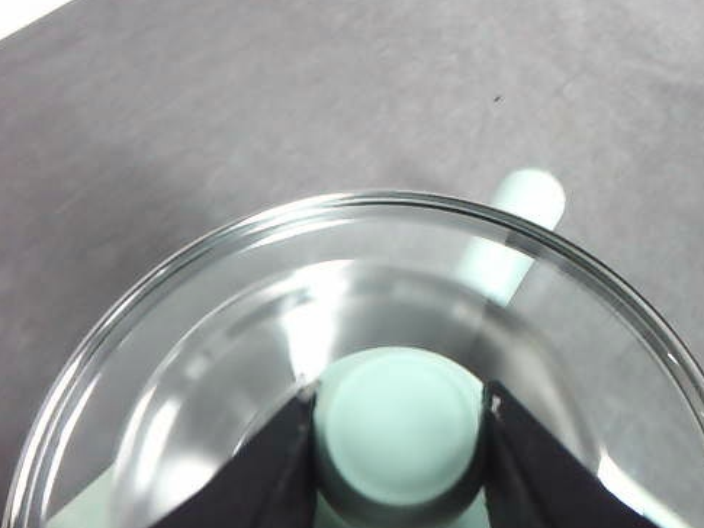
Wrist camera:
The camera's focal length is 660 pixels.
In this photo, does point (354, 330) lie less than 4.3 inches from the point the shot was taken from? no
Estimate depth: point (437, 337). 7.3 inches
Compute the depth of point (427, 373) in camera coordinates. 4.4 inches
Depth of point (633, 31) from the viewer? 20.1 inches
Find the difference in distance from the camera, point (424, 108) versus point (108, 303). 3.0 inches
distance from camera to point (3, 337)? 14.9 inches
Give me the direct distance from point (424, 108) to point (427, 373). 15.0 inches
